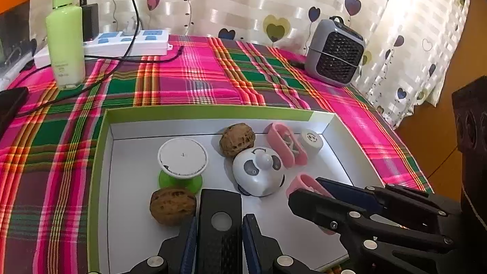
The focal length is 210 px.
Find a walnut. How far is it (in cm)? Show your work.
Position in the image: (238, 137)
Endpoints: (220, 148), (252, 130)
Size in pixels = √((252 − 220)² + (148 − 130)²) = 37 px
Actual size ≈ 3.0 cm
Depth = focal length × actual size ÷ size in pixels = 210 × 3.0 ÷ 37 = 17.0 cm
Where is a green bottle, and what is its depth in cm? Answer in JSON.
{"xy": [67, 38], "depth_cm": 16.2}
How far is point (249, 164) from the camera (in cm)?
16.0
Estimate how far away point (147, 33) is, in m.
0.301
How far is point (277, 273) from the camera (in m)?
0.073
